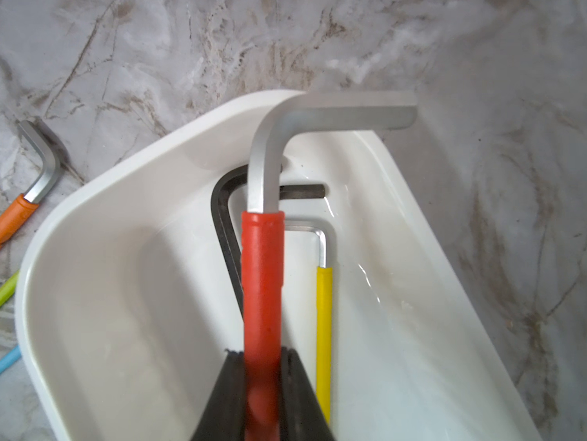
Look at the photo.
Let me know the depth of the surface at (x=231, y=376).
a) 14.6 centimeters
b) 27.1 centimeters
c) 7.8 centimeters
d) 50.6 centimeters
c) 7.8 centimeters
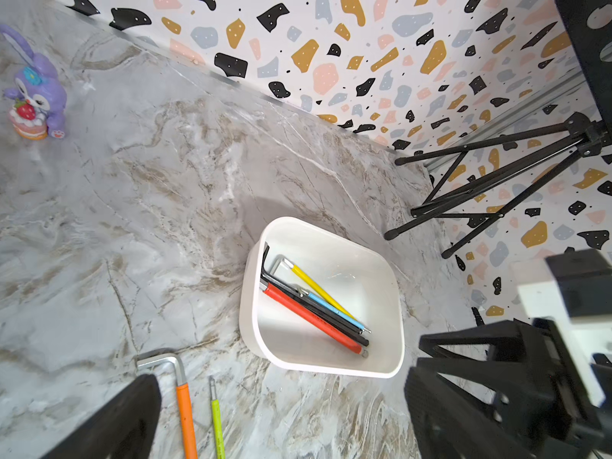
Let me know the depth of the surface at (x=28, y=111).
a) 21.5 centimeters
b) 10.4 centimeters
a) 21.5 centimeters
